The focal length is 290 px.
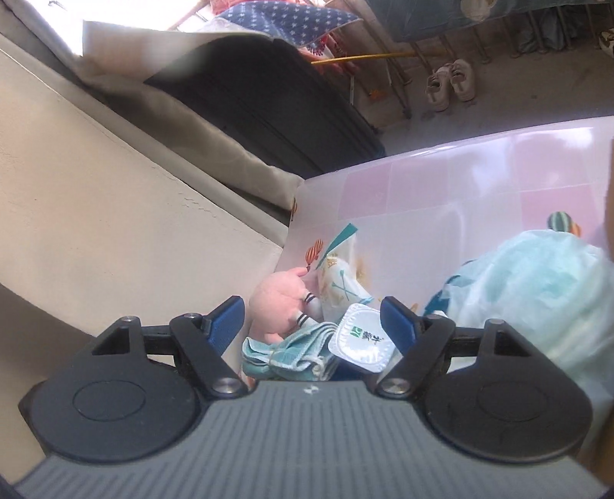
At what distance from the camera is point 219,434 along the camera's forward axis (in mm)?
42

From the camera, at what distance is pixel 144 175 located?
388 mm

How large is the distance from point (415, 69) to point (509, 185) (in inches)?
48.37

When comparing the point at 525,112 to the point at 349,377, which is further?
the point at 525,112

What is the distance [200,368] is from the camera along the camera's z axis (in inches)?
2.41

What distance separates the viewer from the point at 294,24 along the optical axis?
586 millimetres

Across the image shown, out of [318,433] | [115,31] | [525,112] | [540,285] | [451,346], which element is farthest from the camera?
[525,112]

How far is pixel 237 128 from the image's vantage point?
0.568 meters

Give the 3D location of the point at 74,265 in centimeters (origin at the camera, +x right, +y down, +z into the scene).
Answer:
(-34.5, 4.3, 30.6)

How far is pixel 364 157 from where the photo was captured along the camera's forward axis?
880 mm

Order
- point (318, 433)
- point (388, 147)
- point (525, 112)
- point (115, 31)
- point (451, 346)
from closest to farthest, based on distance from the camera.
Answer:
point (318, 433), point (451, 346), point (115, 31), point (525, 112), point (388, 147)

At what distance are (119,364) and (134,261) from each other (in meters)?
0.390

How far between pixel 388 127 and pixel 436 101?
10.42 inches

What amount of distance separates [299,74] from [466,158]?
0.532 metres

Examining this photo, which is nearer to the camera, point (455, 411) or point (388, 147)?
point (455, 411)

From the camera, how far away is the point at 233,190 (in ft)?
1.758

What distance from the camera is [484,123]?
2.811 ft

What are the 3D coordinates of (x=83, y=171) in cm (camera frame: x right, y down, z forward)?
(-34.2, -9.6, 31.7)

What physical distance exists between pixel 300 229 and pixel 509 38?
1.260m

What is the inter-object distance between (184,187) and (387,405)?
18.20 inches

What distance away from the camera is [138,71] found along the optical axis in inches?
14.24

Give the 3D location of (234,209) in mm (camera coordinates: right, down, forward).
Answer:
(-142, -49, 507)

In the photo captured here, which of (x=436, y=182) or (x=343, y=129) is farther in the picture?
(x=343, y=129)
